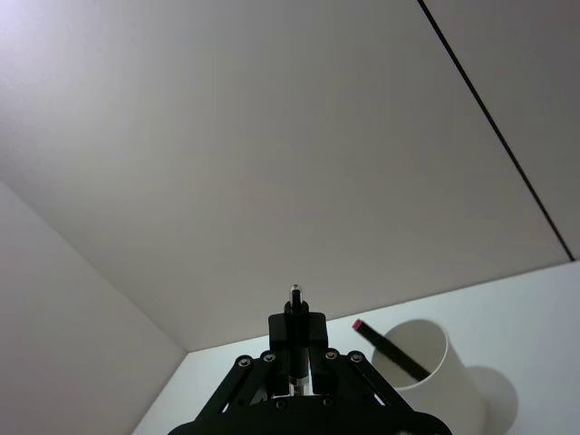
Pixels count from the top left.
what is distance of the spot at pixel column 112, row 248 to the camera
A rough figure will do.
Around 846 millimetres.

Depth to the red-ended pen near column 385, row 344, please. A rough figure will do.
Around 385 millimetres.

Could you figure out which of the spot at pixel column 248, row 305 and the spot at pixel column 171, row 53 is farther away?
The spot at pixel column 248, row 305.

How far away does the spot at pixel column 335, row 121 sit from the point where this was shot? A rough figure will do.
Around 466 millimetres.

What distance is the spot at pixel column 194, row 316 from the camera at? A rough figure will do.
Around 890 millimetres.

Along the viewing direction, how far away is the spot at pixel column 387, row 136? A rough figure will do.
Around 452 millimetres.

